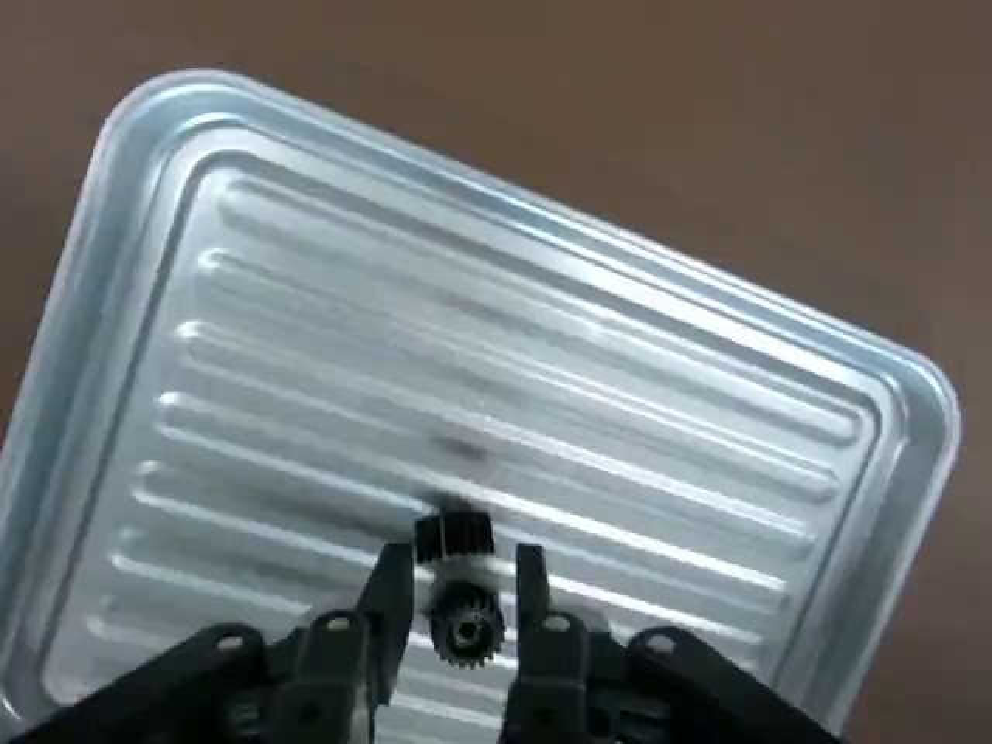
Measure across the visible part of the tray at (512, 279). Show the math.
Real size ≈ 26.3 cm
Edges: (16, 406), (957, 406)
Size in pixels = 957 − 16 = 941 px
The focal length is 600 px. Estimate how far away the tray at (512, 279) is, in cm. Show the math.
Depth = focal length × real size ÷ size in pixels = 600 × 26.3 ÷ 941 = 16.8 cm
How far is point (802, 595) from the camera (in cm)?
19.8
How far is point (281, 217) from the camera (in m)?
0.158
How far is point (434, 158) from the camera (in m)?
0.155
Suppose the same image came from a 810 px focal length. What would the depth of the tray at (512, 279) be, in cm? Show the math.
Depth = focal length × real size ÷ size in pixels = 810 × 26.3 ÷ 941 = 22.6 cm
